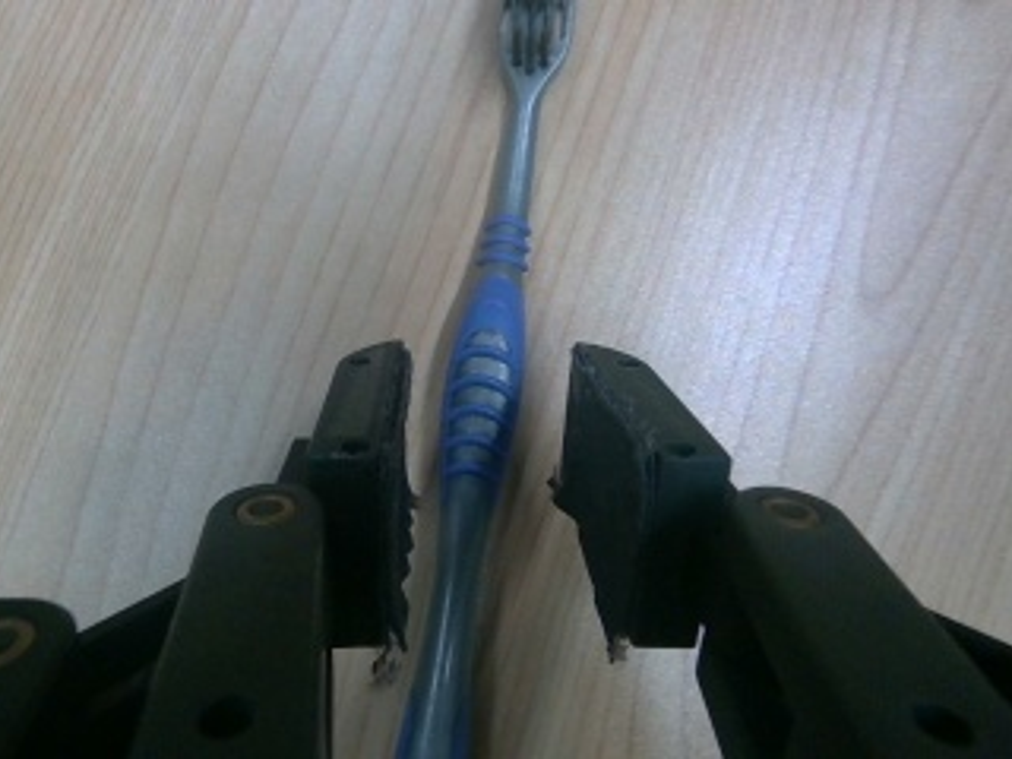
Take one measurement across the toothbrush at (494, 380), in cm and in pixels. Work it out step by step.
Actual size ≈ 1.3 cm
Edges: (446, 373), (521, 384)
Apparent size = sqrt((521 - 446)^2 + (384 - 373)^2) = 76 px
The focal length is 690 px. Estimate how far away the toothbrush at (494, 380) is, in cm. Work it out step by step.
Distance from the camera = focal length * actual size / apparent size = 690 * 1.3 / 76 = 11.8 cm
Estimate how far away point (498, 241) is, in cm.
12.0
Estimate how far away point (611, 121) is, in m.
0.126
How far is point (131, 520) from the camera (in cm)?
12.7
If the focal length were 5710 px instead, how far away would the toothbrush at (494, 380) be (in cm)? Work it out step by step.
Distance from the camera = focal length * actual size / apparent size = 5710 * 1.3 / 76 = 97.7 cm
